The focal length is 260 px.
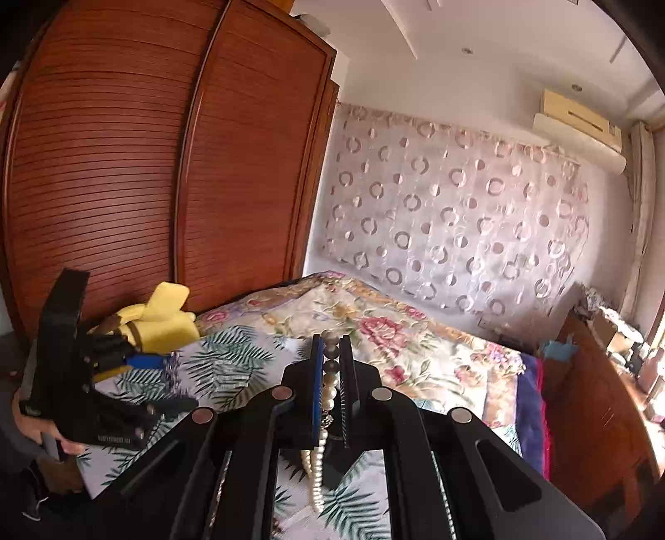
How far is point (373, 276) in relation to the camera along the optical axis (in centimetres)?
228.7

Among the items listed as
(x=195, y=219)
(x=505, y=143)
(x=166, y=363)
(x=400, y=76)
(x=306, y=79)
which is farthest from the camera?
(x=400, y=76)

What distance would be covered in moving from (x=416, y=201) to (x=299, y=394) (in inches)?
82.36

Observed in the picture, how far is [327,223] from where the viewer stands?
2401 millimetres

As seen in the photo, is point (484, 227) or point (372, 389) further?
point (484, 227)

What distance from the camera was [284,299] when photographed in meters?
1.20

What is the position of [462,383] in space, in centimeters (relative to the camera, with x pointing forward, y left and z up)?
(90.5, -54.8, -43.0)

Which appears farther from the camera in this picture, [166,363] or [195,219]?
[195,219]

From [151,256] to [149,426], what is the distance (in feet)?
2.83

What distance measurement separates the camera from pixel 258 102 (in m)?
0.87

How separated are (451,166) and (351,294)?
130.1cm

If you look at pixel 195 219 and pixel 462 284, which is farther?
pixel 462 284

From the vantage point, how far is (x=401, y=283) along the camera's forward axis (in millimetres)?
2160

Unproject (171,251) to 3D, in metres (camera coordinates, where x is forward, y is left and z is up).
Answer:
(0.853, 0.622, 0.115)

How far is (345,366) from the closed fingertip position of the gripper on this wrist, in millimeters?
32

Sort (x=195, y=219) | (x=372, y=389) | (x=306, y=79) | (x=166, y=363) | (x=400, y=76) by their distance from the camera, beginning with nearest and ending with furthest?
(x=372, y=389), (x=166, y=363), (x=195, y=219), (x=306, y=79), (x=400, y=76)

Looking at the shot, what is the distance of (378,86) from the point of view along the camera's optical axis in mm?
1816

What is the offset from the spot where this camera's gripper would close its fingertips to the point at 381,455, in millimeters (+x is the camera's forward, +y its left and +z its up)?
(188, -75, -229)

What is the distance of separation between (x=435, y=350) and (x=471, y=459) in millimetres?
1198

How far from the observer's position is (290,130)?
1104 mm

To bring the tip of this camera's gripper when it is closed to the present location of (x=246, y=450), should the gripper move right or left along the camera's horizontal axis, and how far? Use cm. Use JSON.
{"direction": "left", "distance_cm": 2.3}

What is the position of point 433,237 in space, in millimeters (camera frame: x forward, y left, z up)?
(1930, -824, 344)

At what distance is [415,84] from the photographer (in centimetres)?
165.7

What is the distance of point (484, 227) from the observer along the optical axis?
5.554ft

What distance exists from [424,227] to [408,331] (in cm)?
104.3

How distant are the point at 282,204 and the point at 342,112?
144.7 centimetres

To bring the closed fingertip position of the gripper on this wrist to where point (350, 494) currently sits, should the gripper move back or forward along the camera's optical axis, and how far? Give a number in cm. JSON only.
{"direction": "forward", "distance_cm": 12.0}
